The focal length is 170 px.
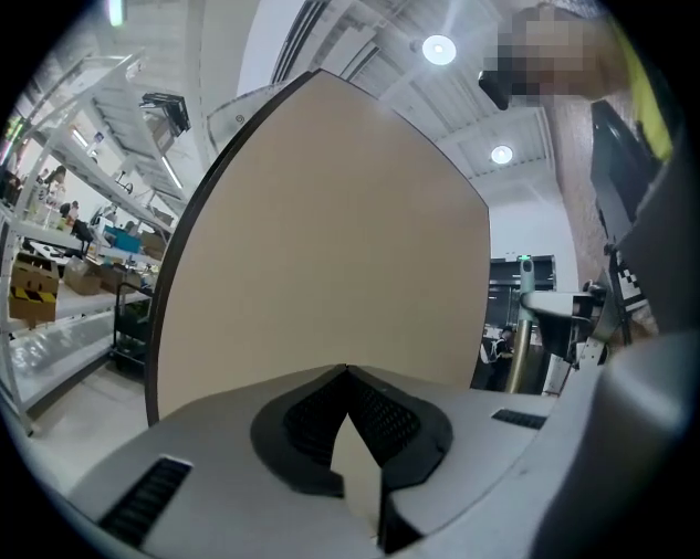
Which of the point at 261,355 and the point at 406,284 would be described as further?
the point at 406,284

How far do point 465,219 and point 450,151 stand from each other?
5907 millimetres

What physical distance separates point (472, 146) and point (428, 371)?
6.323 m

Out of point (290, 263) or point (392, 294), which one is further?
point (392, 294)

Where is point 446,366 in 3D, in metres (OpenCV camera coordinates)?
(0.293, 0.265, 0.435)

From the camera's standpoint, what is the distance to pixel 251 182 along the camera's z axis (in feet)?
0.783

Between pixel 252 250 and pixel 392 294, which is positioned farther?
pixel 392 294

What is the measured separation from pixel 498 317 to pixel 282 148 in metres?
5.560

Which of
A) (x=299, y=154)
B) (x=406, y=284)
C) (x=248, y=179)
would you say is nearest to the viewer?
(x=248, y=179)

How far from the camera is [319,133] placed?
11.52 inches

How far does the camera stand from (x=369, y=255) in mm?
331

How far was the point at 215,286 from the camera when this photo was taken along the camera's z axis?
0.213m

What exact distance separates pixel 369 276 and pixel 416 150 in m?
0.442

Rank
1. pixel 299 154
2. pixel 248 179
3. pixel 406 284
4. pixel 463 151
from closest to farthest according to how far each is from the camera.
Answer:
1. pixel 248 179
2. pixel 299 154
3. pixel 406 284
4. pixel 463 151

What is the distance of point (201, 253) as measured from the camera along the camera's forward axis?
0.673 feet

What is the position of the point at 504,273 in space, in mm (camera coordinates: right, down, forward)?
(4284, -170, 3648)

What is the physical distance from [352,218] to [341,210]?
0.026 metres

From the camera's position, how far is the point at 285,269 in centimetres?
26.1

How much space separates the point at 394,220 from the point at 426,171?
9.78 inches

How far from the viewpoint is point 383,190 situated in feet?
1.165

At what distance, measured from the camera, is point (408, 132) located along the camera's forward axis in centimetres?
42.0

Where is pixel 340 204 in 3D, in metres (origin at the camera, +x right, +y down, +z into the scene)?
(-0.019, -0.145, 0.307)

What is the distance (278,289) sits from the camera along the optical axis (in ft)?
0.836
